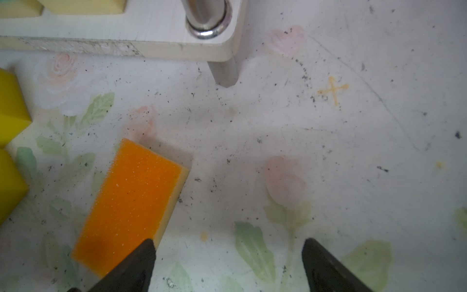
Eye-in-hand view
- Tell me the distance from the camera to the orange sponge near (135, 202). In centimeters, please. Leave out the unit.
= 15.1
